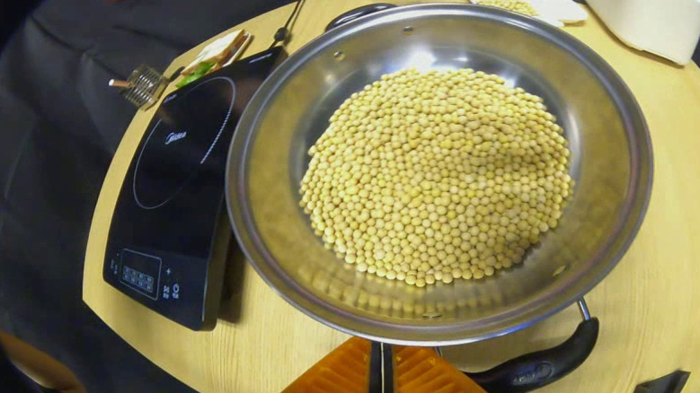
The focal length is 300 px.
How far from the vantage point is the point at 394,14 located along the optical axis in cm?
18.1

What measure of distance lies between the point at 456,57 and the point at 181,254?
293 mm

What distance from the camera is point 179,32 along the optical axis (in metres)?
0.56

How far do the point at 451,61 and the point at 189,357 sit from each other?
411 millimetres

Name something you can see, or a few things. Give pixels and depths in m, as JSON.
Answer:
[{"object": "bean-laden steel pot", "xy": [438, 173], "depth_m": 0.178}]

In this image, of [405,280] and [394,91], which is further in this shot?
[394,91]

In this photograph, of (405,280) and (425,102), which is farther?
(425,102)

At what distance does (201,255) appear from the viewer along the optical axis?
0.20m

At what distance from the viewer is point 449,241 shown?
0.521 feet

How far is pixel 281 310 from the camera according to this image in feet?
0.70

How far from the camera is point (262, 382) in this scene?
0.630 feet

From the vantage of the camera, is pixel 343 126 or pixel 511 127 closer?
pixel 511 127

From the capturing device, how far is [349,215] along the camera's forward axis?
0.19 metres

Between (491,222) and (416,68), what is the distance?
0.15 meters

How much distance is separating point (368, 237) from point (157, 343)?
317mm

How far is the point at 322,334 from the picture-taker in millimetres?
192

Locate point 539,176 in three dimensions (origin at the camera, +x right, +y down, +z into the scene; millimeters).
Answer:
(117, -16, 150)

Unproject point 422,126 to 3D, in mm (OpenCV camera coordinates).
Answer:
(50, -57, 192)
